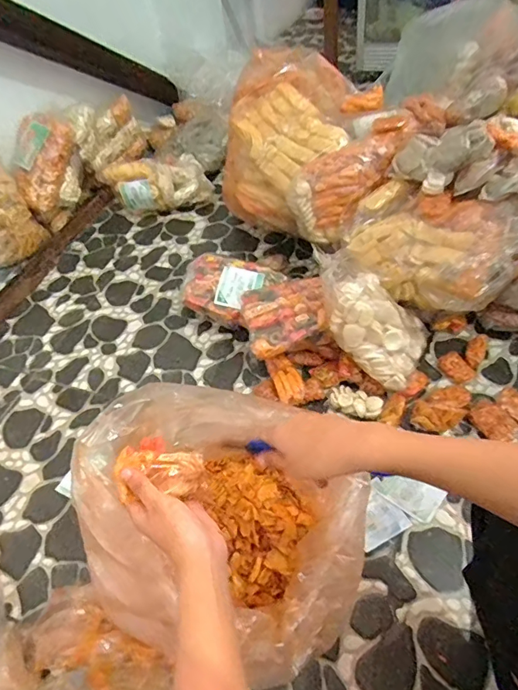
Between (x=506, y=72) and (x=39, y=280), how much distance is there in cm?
116.8

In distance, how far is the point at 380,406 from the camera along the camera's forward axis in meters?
0.818

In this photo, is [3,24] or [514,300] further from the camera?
[3,24]

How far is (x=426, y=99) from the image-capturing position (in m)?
0.986

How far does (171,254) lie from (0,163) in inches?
17.61

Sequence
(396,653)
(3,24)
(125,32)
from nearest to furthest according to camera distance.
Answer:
(396,653), (3,24), (125,32)

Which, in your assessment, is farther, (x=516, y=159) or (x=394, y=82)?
(x=394, y=82)

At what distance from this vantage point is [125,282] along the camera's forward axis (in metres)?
1.134

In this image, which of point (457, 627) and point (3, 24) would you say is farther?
point (3, 24)

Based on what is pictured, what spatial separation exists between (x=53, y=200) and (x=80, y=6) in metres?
0.823

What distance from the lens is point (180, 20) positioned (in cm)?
137.5

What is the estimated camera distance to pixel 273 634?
1.490 ft

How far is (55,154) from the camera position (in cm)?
114.4

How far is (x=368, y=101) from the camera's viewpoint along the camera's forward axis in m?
1.005

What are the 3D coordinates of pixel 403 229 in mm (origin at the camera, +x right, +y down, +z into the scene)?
(271, -216, 851)

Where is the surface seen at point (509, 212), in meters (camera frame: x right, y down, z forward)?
(0.425, -0.224, 0.770)

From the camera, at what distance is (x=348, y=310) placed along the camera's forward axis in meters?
0.768

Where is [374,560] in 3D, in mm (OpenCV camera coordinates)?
(173, 324, 682)

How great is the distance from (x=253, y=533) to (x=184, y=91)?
1328mm

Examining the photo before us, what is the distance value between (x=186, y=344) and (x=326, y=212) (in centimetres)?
40.5

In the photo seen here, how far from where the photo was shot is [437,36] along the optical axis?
3.436ft

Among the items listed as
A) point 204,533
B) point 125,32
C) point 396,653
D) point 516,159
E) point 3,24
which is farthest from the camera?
point 125,32

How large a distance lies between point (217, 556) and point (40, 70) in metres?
1.314
